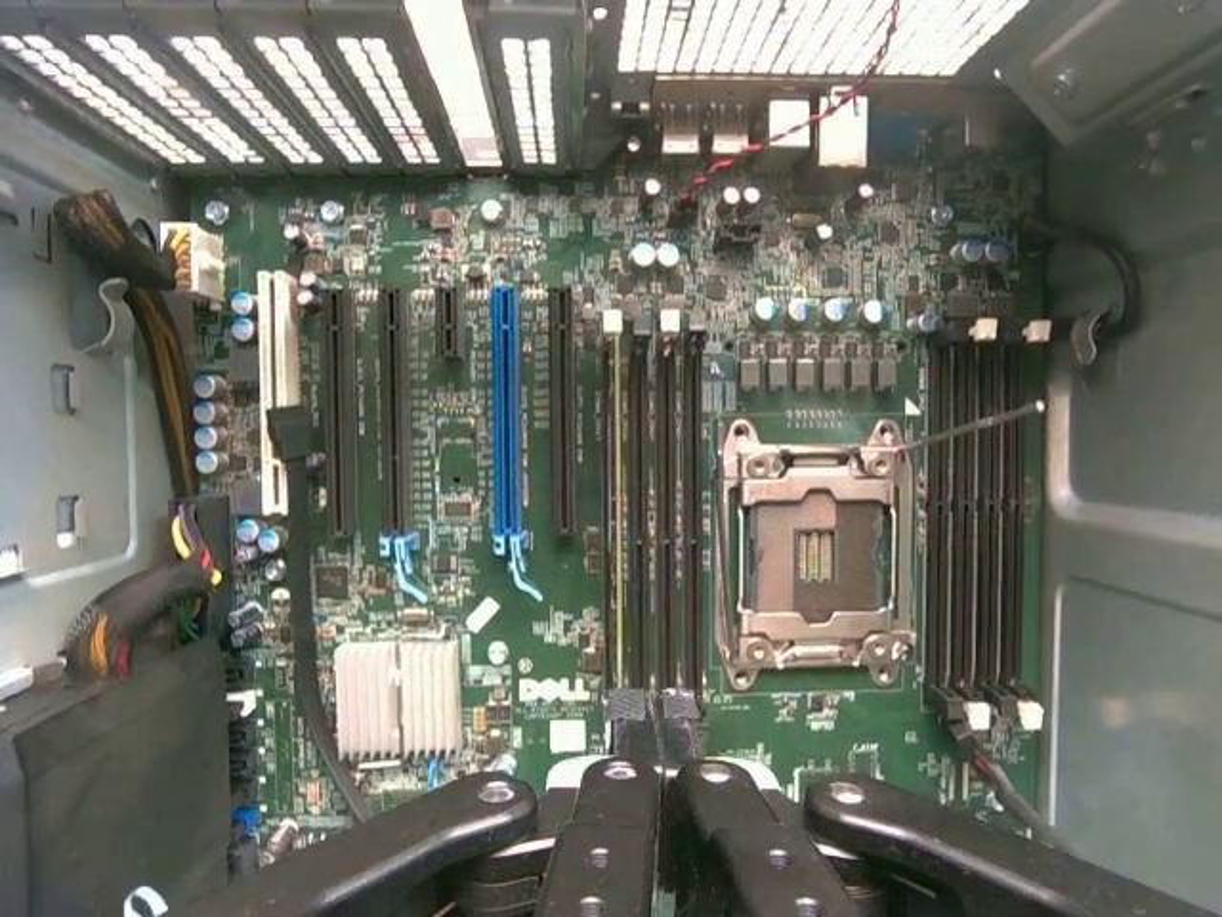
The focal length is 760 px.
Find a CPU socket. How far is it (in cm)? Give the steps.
Location: (816, 516)
Edges: (813, 447), (815, 668)
Size in pixels = sqrt((815 - 813)**2 + (668 - 447)**2) = 221 px
True size ~ 8.4 cm
Distance from the camera = focal length * true size / size in pixels = 760 * 8.4 / 221 = 28.9 cm
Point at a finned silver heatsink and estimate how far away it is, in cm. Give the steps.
Location: (396, 688)
Edges: (337, 701), (459, 698)
Size in pixels = sqrt((459 - 337)**2 + (701 - 698)**2) = 122 px
True size ~ 4.4 cm
Distance from the camera = focal length * true size / size in pixels = 760 * 4.4 / 122 = 27.4 cm
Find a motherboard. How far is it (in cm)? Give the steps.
Location: (642, 325)
Edges: (229, 500), (1040, 472)
Size in pixels = sqrt((1040 - 229)**2 + (500 - 472)**2) = 811 px
True size ~ 30.8 cm
Distance from the camera = focal length * true size / size in pixels = 760 * 30.8 / 811 = 28.9 cm
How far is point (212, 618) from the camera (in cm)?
26.2
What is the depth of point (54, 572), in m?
0.211
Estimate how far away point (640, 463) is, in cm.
28.1
